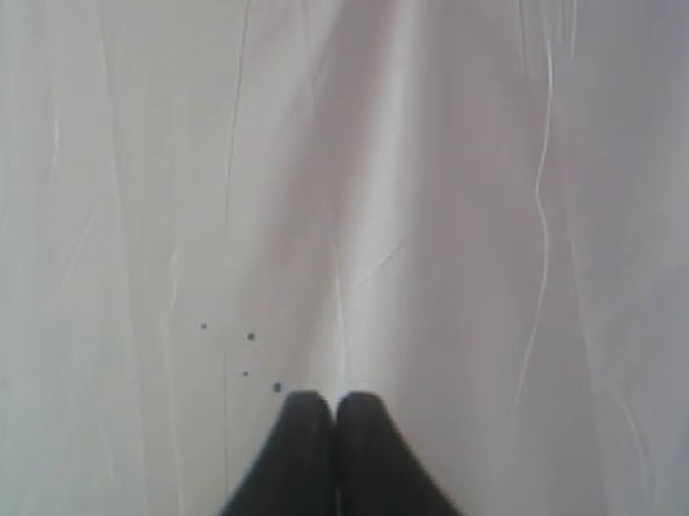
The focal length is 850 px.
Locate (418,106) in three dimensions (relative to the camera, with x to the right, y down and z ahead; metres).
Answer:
(0.076, -0.157, 0.881)

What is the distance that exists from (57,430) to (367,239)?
0.46 metres

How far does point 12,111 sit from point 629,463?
828 millimetres

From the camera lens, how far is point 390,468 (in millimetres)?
95

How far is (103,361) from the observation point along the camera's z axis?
1015 millimetres

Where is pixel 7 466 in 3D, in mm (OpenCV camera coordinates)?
(-416, 257, 1057)

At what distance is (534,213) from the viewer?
0.84m

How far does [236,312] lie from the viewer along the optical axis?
957 mm

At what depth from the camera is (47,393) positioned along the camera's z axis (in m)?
1.04

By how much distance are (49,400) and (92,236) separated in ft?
0.68

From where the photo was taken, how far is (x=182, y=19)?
99.7 cm

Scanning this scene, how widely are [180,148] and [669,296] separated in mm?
550

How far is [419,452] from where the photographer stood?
86.9 centimetres

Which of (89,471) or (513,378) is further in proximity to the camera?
(89,471)

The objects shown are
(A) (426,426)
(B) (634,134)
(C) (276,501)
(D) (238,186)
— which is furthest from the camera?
(D) (238,186)

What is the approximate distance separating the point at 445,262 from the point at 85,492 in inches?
20.20

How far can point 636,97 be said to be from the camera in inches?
31.99

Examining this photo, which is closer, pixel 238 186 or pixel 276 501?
pixel 276 501

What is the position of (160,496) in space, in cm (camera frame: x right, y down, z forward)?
(-21.0, 27.1, 97.9)

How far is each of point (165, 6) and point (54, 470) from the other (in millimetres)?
573

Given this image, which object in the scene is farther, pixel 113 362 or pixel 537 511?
pixel 113 362

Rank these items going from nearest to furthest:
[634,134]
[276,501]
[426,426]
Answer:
1. [276,501]
2. [634,134]
3. [426,426]

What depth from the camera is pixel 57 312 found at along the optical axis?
104.2cm
